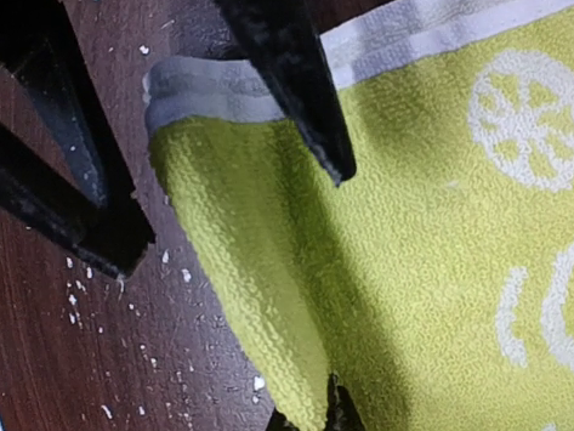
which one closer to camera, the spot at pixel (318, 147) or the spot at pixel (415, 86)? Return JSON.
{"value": "spot at pixel (318, 147)"}

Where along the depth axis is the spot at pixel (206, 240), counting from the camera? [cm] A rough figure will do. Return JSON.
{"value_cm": 8}

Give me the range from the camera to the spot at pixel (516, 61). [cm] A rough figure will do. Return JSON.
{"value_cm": 8}

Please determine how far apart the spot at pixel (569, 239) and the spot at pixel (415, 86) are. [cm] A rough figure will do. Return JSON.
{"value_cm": 5}

